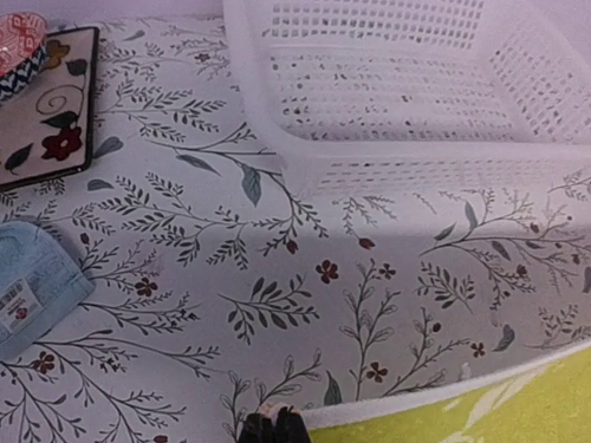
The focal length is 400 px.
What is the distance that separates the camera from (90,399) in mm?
217

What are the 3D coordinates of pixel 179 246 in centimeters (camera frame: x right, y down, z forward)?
(-8.3, 1.8, 27.9)

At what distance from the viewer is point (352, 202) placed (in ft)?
1.042

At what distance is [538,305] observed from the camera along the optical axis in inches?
11.59

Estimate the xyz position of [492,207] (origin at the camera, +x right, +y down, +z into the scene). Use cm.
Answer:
(17.9, -1.3, 33.8)

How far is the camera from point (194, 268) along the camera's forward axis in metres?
0.273

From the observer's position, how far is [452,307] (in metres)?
0.284

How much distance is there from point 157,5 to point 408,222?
36.4cm

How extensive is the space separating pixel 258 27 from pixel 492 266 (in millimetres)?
311

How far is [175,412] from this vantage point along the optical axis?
22.3 cm

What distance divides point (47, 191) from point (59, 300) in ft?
0.330

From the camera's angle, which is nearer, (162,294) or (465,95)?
(162,294)

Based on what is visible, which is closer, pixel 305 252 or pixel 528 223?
pixel 305 252

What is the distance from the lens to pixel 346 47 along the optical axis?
0.408m

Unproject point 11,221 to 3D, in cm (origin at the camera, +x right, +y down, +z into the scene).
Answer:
(-21.2, -0.1, 25.0)

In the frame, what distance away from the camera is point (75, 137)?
0.296 metres

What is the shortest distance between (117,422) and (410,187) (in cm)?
26.4

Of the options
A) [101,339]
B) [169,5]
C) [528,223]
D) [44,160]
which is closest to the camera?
[101,339]

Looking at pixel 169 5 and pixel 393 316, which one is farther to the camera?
pixel 169 5

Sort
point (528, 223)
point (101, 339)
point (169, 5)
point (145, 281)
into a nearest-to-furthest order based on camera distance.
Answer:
point (101, 339) → point (145, 281) → point (528, 223) → point (169, 5)

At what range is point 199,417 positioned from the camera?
22.4cm

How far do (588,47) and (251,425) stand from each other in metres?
0.693

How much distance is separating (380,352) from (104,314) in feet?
0.619
